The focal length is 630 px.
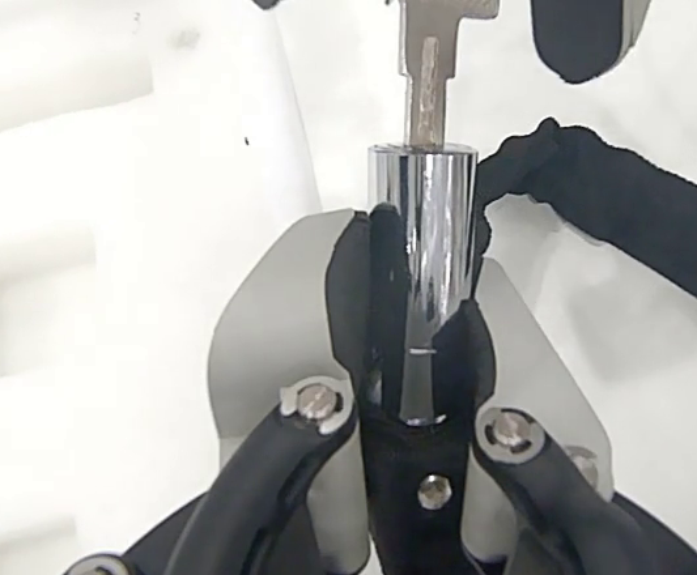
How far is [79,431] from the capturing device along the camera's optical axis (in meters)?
0.199

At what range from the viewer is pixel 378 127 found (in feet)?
0.851

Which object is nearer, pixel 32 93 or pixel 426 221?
pixel 426 221

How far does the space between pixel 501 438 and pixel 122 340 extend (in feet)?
0.514

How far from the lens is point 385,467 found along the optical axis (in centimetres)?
10.6

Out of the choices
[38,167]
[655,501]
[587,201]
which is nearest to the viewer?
[655,501]

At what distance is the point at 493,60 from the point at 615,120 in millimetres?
59

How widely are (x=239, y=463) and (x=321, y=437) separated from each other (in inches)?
0.41

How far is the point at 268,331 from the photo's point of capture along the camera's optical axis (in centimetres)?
8.9

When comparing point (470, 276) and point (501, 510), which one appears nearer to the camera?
point (501, 510)

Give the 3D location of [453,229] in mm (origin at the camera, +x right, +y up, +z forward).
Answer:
(17, 10, 103)

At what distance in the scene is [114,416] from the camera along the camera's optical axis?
198 mm

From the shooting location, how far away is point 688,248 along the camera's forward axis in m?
0.203

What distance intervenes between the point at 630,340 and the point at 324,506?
6.35 inches

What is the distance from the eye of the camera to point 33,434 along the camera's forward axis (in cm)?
20.1

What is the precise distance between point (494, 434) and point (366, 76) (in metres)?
0.219

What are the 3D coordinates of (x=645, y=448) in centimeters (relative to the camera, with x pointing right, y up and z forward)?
(9.7, -5.3, 19.7)

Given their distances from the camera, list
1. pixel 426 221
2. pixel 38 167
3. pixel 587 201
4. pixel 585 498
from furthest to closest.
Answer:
1. pixel 38 167
2. pixel 587 201
3. pixel 426 221
4. pixel 585 498

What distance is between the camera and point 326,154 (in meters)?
0.257

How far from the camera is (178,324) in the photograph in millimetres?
205

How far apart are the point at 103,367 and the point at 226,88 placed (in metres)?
0.109

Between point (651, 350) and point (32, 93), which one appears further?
point (32, 93)

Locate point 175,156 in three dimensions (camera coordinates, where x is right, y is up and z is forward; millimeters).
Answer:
(-61, 47, 230)
